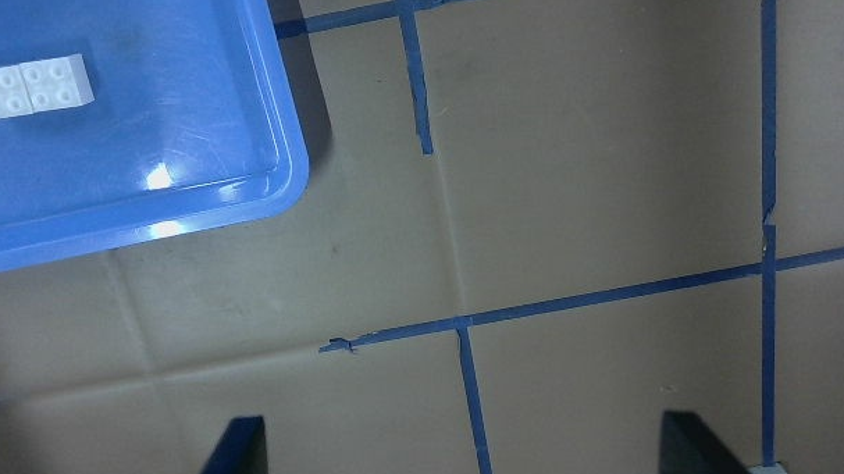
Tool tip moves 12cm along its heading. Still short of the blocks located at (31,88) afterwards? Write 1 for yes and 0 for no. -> 1
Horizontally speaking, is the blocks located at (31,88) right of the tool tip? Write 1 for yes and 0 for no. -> 0
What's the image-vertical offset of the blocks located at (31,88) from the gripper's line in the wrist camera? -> Up by 9.7cm
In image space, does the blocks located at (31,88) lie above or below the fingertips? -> Above
